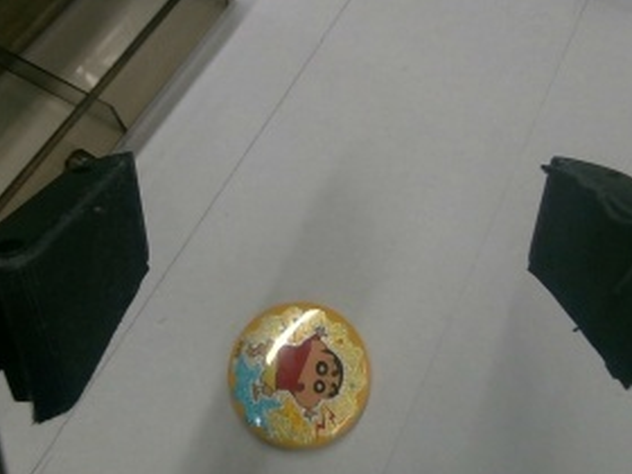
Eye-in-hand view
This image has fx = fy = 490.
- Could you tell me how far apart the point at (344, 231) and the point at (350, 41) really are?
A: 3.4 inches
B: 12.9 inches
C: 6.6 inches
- A
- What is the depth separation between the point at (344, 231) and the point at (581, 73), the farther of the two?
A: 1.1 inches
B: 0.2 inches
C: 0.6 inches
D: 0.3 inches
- A
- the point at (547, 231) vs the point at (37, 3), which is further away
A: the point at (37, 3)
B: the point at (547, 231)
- A
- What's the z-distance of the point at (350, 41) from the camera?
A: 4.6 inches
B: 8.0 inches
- B
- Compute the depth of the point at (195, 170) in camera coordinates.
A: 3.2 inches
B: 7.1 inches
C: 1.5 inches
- B
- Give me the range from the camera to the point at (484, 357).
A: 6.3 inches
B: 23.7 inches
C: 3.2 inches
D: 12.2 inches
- A
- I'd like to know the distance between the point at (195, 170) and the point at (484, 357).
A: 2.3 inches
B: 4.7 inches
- B
